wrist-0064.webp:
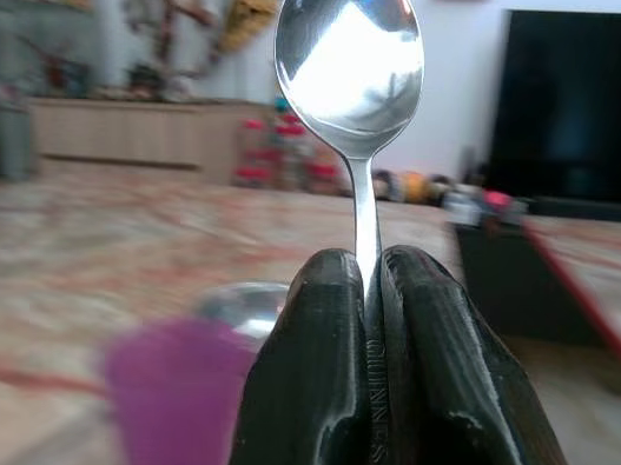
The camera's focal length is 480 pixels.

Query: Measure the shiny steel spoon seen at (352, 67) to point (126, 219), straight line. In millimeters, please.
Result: 718 mm
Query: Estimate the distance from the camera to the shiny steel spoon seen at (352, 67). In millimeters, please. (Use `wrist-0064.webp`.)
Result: 127 mm
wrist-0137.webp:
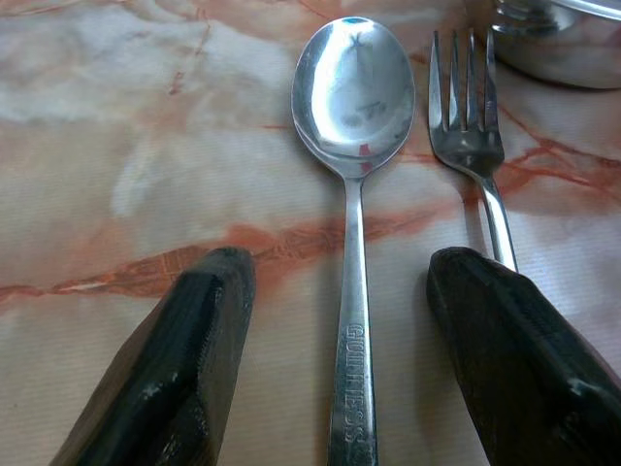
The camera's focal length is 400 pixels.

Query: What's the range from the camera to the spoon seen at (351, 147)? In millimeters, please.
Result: 124 mm
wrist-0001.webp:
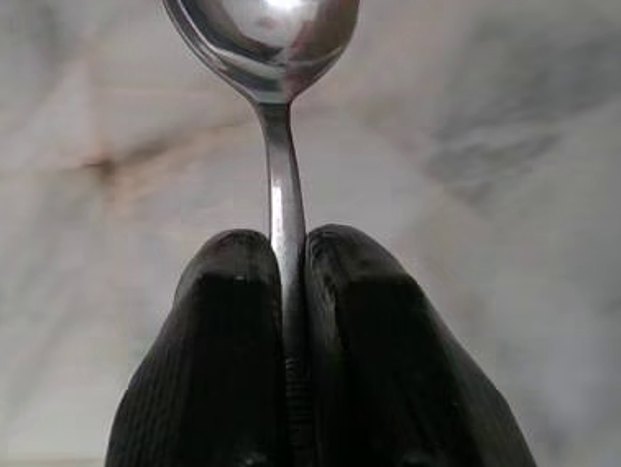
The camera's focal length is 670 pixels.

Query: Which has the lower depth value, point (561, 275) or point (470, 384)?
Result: Point (470, 384)
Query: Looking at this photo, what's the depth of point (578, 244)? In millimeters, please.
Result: 834 mm
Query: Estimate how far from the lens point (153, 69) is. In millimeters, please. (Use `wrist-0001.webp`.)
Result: 790 mm
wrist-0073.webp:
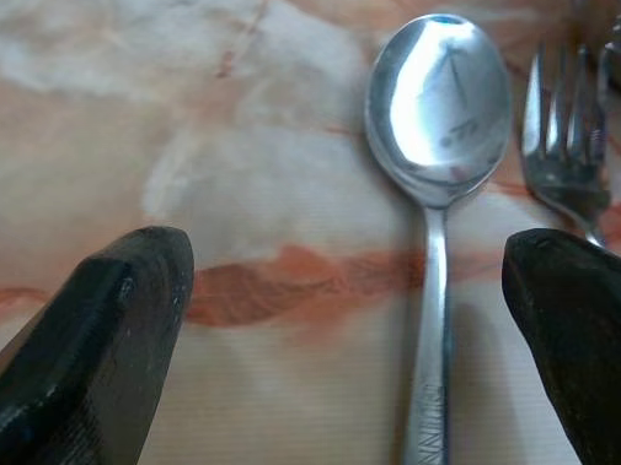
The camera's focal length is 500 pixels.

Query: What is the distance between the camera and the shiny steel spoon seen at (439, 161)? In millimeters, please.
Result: 131 mm
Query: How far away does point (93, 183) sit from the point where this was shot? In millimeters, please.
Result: 138 mm
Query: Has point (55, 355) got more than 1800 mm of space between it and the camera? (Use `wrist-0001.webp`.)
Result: Nope
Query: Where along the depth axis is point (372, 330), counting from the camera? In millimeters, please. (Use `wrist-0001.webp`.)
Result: 68 mm
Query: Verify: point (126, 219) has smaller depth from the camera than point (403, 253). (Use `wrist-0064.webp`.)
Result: Nope
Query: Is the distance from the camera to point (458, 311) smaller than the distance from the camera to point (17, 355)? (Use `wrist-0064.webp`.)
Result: Yep
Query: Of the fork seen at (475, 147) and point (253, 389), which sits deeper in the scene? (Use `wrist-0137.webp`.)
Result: The fork seen at (475, 147)
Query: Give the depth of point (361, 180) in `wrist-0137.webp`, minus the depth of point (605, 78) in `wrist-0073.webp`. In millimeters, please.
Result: -28 mm
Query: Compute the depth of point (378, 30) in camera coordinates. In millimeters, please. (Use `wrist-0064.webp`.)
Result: 127 mm
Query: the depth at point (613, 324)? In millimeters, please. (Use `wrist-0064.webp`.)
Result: 482 mm
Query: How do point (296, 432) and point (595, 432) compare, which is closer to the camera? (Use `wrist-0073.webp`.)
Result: Point (595, 432)
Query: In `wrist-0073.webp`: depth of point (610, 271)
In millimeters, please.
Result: 72 mm
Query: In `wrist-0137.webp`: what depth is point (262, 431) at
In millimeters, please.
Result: 91 mm
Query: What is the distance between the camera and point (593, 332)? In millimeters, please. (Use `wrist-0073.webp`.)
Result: 72 mm
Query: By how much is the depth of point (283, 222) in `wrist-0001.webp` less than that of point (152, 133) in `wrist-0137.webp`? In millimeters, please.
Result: 40 mm
